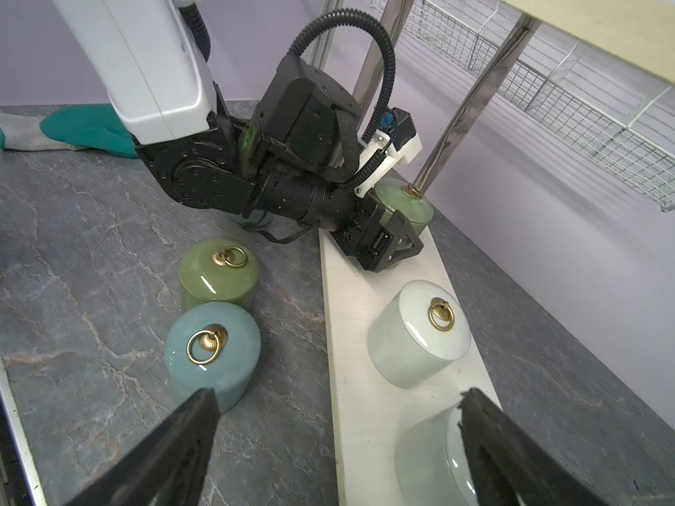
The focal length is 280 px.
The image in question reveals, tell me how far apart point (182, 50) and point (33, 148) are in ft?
1.288

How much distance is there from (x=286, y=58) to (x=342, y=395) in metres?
0.266

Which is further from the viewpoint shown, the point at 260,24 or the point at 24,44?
the point at 260,24

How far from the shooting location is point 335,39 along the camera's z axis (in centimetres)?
71.6

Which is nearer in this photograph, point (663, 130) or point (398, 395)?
point (398, 395)

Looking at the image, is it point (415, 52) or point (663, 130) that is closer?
point (663, 130)

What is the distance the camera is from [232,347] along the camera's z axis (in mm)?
236

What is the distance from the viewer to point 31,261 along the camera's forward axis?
296 millimetres

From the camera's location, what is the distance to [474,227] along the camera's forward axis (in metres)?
0.634

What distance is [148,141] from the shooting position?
0.174 meters

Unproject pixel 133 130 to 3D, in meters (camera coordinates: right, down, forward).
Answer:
(-0.122, -0.068, 0.166)

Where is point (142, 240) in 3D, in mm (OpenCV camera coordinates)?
(-246, -15, 355)

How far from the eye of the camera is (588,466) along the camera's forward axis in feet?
1.333

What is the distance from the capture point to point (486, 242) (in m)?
0.627

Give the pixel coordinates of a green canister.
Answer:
(405, 202)

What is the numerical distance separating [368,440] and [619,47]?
11.10 inches

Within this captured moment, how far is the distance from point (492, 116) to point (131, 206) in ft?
2.088

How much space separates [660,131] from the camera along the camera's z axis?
42.2 cm
